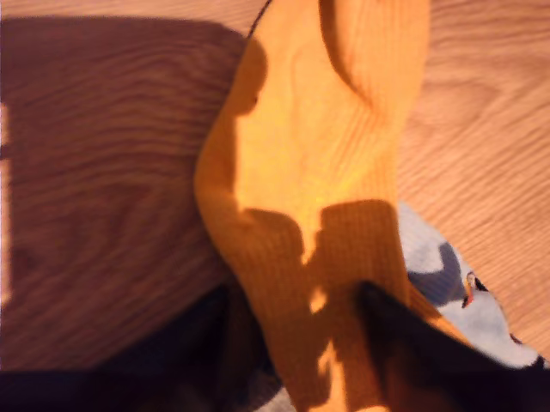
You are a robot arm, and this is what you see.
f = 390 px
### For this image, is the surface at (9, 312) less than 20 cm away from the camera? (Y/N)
Y

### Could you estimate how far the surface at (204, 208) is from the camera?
About 13 cm

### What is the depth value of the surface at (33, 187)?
About 12 cm

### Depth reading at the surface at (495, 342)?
About 14 cm

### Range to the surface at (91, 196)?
About 13 cm

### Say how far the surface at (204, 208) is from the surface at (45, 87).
About 6 cm

